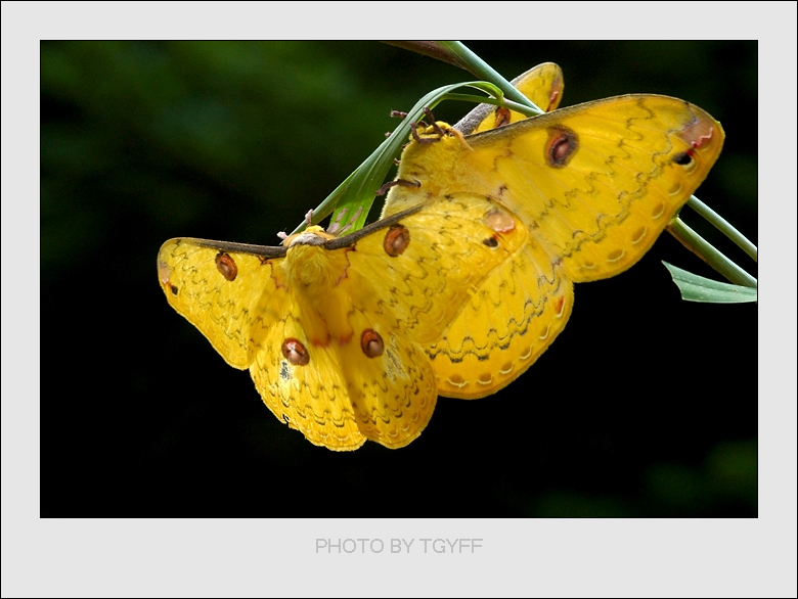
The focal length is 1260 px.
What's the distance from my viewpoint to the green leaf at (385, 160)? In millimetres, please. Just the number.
345
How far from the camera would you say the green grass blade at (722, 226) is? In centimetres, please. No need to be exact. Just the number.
36
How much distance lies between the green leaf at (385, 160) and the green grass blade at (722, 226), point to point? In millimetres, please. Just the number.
99
